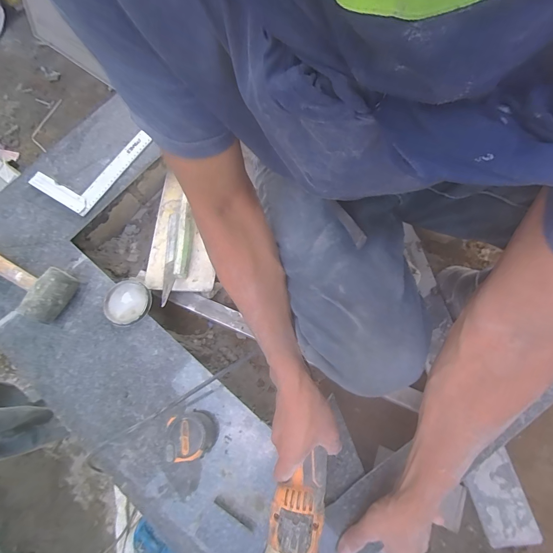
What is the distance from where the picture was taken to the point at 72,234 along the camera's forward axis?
2.217ft

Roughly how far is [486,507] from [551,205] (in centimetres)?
55.4

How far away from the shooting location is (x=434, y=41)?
102 mm

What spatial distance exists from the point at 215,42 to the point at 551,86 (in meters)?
0.164

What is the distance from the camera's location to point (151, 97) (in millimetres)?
212

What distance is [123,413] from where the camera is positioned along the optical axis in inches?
21.45

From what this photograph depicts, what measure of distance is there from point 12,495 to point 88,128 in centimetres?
178.4

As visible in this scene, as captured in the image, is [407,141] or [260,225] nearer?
[407,141]

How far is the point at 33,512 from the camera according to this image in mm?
1457

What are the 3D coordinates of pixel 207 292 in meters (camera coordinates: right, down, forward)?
(-0.148, 0.034, 0.672)

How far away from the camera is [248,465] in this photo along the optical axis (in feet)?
1.667

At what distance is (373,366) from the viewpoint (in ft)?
1.061

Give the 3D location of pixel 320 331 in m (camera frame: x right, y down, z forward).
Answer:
(0.049, 0.061, 0.348)

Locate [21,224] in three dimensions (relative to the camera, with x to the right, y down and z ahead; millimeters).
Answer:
(-571, -116, 699)

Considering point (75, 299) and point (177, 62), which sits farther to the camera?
point (75, 299)

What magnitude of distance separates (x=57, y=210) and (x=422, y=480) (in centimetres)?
83.2

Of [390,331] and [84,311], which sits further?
[84,311]

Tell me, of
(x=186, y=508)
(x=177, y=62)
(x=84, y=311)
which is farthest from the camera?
(x=84, y=311)

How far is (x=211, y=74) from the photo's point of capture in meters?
0.191

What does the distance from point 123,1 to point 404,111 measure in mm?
145

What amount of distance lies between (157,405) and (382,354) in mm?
414

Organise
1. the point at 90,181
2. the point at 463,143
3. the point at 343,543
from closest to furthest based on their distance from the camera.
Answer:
1. the point at 463,143
2. the point at 343,543
3. the point at 90,181

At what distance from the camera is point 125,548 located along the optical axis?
1341mm
